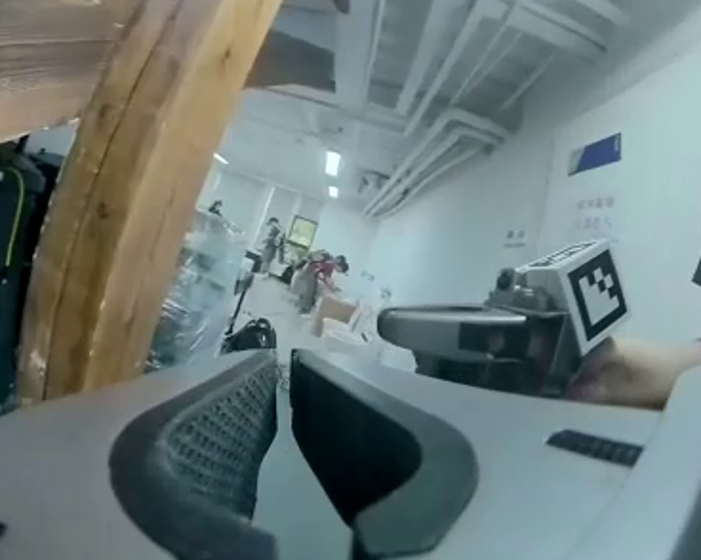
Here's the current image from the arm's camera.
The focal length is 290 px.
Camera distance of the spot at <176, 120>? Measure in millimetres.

Its depth is about 276 millimetres.

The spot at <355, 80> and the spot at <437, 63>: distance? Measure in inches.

I get 27.1 inches.

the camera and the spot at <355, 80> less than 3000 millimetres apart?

yes

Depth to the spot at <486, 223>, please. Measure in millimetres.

Depth: 1934 millimetres.

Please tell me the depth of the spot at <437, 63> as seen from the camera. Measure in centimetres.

About 144.2 centimetres from the camera.

